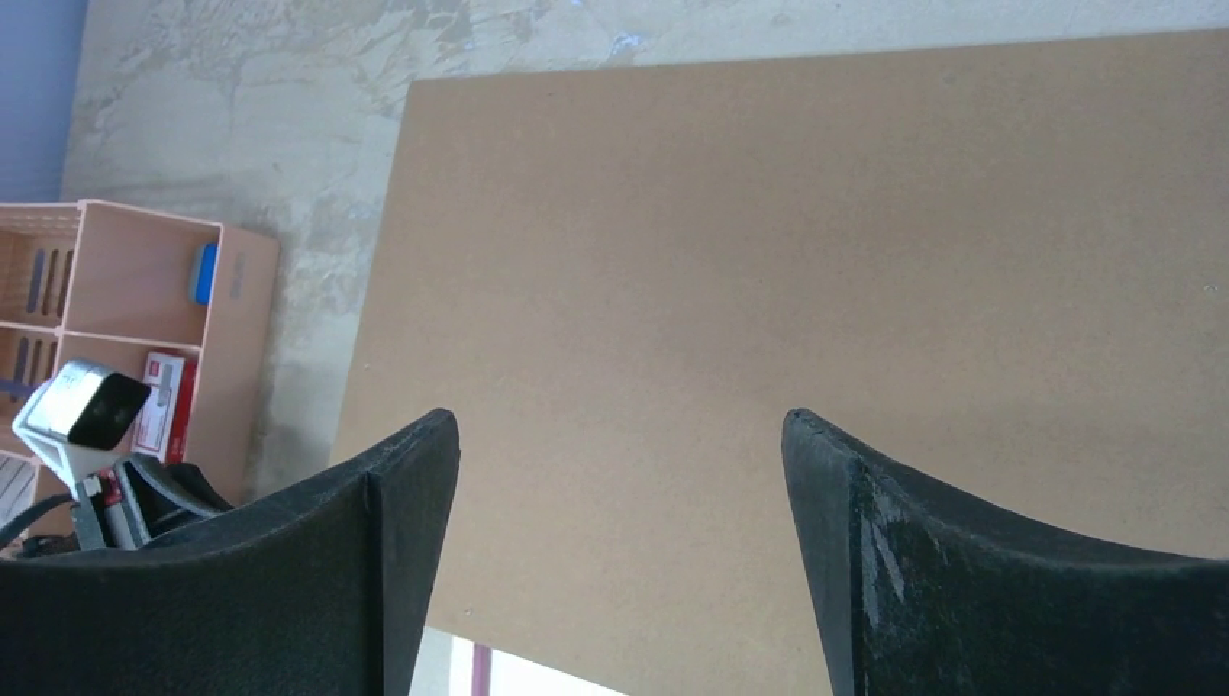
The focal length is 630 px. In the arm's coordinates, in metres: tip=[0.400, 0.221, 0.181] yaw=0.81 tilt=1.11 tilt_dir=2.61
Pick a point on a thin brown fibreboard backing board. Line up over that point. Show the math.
Thin brown fibreboard backing board: pixel (897, 239)
Where the gripper would land: (765, 442)
Gap right in the image: about 0.063 m
Gap up in the image: about 0.089 m
Image right, in the arm's axes = (cos(yaw), sin(yaw)) = (cos(0.81), sin(0.81)) = (0.689, 0.724)
Image up, in the arm's axes = (-sin(yaw), cos(yaw)) = (-0.724, 0.689)
Move = gap right * image right + gap up * image up = 0.063 * (0.689, 0.724) + 0.089 * (-0.724, 0.689) = (-0.021, 0.107) m
Target = tip + move = (0.400, 0.221) + (-0.021, 0.107) = (0.379, 0.328) m
Length of the move = sqrt((-0.021)^2 + 0.107^2) = 0.109 m
Lined up already (within 0.02 m)? 0.109 >= 0.02, so no
